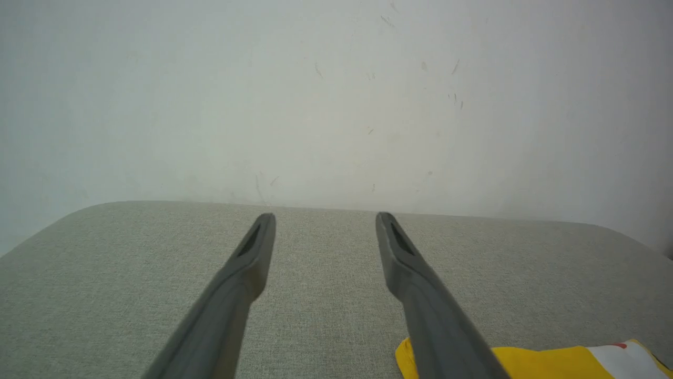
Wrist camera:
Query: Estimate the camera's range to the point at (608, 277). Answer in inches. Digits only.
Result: 13.2
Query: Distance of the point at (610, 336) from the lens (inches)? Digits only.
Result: 9.7
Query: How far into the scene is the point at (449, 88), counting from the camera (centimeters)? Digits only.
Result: 51.4
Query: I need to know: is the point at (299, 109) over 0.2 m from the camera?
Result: yes
